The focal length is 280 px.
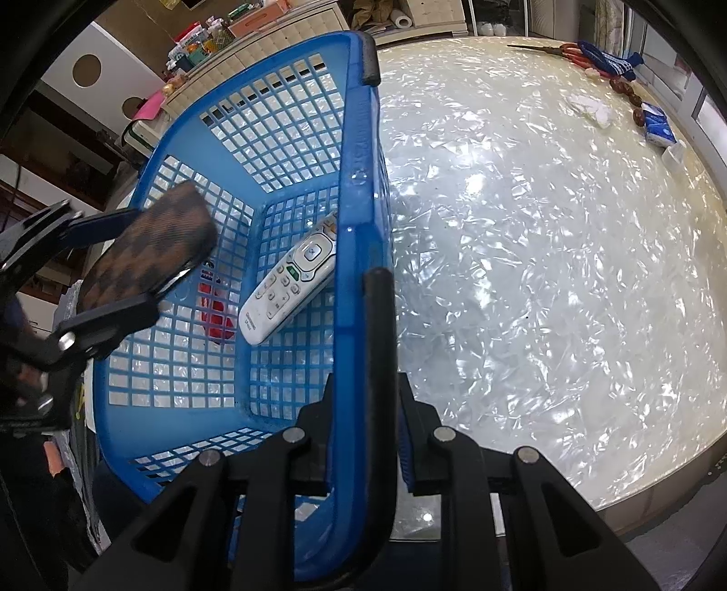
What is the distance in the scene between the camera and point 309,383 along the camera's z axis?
21.6 centimetres

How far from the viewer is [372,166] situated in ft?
0.255

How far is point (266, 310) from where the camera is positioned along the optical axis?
209 millimetres

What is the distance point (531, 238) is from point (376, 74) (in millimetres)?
172

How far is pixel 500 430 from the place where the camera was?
171 mm

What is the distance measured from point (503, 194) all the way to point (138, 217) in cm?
27.1

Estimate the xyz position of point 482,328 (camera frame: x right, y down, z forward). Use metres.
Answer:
(0.086, 0.013, 0.192)

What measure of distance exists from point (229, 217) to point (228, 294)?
7.4cm

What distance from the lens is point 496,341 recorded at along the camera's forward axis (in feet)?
0.613

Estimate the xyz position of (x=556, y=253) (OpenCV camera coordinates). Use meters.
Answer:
(0.155, -0.046, 0.183)

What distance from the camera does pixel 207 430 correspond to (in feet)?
0.616

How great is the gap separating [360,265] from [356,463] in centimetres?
5.1

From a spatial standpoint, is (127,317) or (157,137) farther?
(157,137)

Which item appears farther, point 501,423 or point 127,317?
point 501,423

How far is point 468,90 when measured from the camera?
0.244 metres

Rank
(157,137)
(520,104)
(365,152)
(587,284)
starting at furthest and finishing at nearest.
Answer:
(157,137) > (520,104) > (587,284) > (365,152)

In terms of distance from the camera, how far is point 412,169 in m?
0.241
